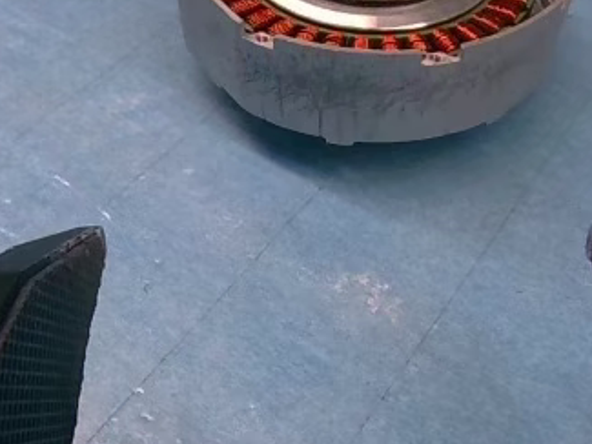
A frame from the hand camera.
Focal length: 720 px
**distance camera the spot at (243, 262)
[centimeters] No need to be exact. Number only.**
17

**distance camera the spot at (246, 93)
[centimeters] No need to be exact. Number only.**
18

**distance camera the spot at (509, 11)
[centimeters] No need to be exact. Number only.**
18

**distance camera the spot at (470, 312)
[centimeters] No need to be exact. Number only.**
16

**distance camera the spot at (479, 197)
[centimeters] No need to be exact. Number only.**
18

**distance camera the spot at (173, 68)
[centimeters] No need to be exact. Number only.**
21

